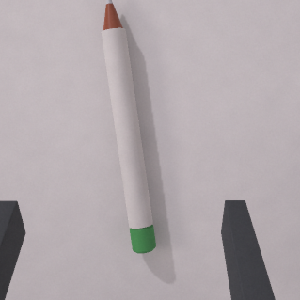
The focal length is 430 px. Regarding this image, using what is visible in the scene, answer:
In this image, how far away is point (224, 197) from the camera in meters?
0.176

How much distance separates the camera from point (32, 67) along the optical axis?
0.180 m

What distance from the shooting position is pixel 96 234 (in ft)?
0.603

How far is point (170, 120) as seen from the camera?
0.175 metres

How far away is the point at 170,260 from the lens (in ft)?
0.594

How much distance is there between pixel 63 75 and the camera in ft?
0.586

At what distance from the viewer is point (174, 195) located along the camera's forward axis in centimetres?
17.8
